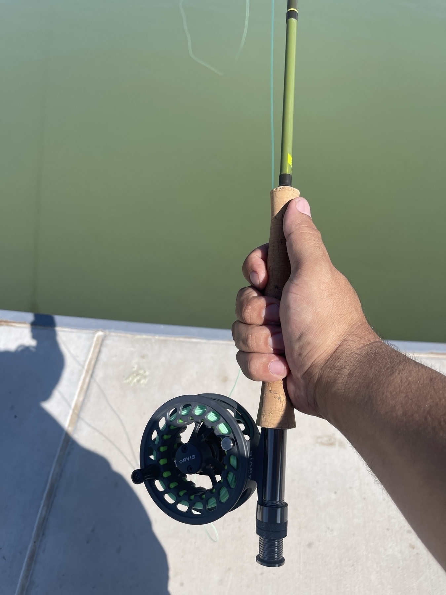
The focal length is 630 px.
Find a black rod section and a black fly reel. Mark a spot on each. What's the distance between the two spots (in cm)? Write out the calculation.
Black rod section: pixel (272, 500), depth ≈ 43.0 cm
Black fly reel: pixel (199, 457), depth ≈ 42.8 cm
Difference across the image ≈ 5.8 cm
Depth difference = 43.0 - 42.8 = 0.2 cm
Total distance = √(difference across the image² + depth difference²) = √(5.8² + 0.2²) = 5.8 cm
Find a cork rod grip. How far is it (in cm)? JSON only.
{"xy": [276, 281], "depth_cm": 49.8}
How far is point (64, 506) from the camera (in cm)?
60.1
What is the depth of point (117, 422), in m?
0.655
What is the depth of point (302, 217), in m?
0.487
